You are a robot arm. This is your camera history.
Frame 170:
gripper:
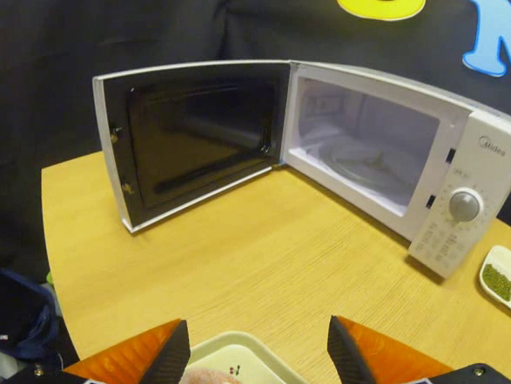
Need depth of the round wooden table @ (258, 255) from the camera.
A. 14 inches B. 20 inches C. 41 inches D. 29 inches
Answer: A
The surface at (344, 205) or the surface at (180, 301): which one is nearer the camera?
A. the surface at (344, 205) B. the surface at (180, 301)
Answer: B
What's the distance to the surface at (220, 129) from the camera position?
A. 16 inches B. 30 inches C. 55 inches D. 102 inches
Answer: A
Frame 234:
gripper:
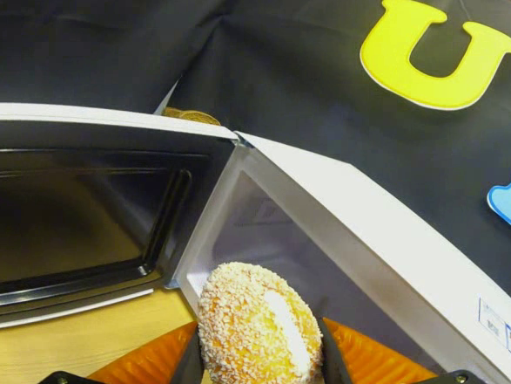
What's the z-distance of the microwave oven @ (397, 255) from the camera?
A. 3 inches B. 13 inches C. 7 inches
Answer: C
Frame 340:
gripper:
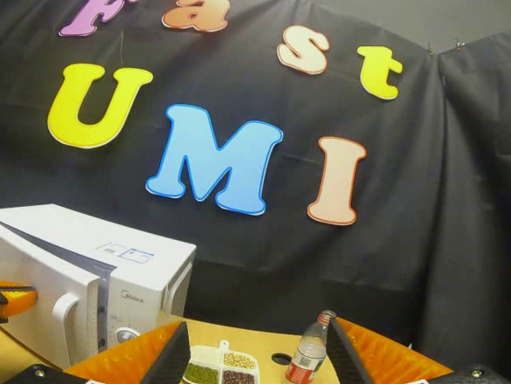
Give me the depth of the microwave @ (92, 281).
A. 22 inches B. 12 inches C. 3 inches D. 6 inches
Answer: B
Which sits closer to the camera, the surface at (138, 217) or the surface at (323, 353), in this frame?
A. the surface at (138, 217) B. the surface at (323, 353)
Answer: B
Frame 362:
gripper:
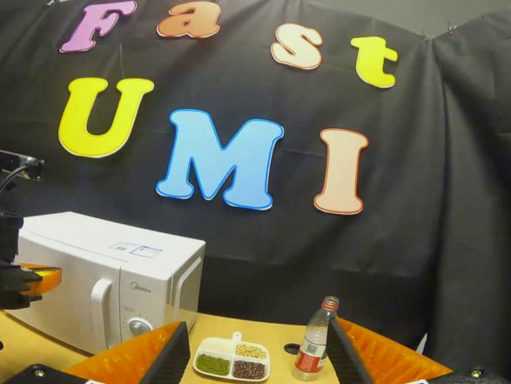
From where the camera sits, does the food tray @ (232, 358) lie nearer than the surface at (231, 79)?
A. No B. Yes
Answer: B
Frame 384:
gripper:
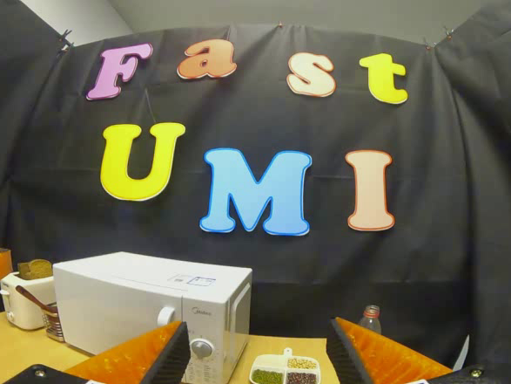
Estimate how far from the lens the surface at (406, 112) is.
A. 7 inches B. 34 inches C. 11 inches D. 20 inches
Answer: B
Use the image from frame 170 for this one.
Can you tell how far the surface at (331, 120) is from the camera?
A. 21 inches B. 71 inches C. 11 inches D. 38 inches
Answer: A
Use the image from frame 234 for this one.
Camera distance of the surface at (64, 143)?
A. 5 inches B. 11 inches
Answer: A
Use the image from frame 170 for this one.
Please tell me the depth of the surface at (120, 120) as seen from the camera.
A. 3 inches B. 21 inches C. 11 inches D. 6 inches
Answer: C
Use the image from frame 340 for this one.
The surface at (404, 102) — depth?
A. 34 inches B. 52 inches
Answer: A
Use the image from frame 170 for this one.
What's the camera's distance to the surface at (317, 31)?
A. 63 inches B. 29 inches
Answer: B
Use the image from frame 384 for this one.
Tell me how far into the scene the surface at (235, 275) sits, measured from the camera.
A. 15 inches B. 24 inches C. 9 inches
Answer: B
